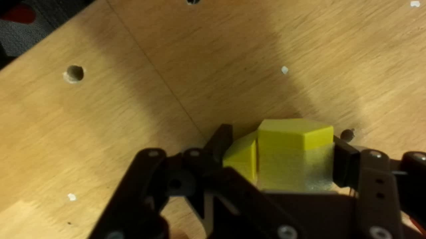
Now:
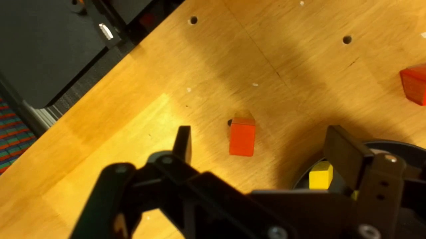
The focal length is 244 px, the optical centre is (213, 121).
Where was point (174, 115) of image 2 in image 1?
[46, 236]
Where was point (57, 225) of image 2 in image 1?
out of view
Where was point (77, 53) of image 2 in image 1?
out of view
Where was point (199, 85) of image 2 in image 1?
[93, 190]
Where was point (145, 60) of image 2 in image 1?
out of view
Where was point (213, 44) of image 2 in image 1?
[120, 121]
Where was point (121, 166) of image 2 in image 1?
on the gripper
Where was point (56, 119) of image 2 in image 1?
out of view
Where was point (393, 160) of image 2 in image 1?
on the gripper
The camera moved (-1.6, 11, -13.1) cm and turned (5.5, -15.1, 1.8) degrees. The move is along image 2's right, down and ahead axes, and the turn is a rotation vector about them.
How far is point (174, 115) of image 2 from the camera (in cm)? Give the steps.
Same point in image 1: (46, 236)
Lens distortion: small
With the camera's turn undone = (46, 236) rotated by (-5.5, 15.1, -1.8) degrees = (126, 253)
Shift in y = 253 - 115 = 138 px
Pixels from centre = 253 - 121 = 132 px
Depth = (focal length × move down - pixels from centre × move ahead) / shift = (244 × 11 - 132 × (-13.1)) / 138 = (2684 - (-1729.2)) / 138 = 4413.2 / 138 = 32.0 cm
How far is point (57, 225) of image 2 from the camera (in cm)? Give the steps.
Same point in image 1: out of view, so can't triangulate
Estimated depth ≈ 37.5 cm
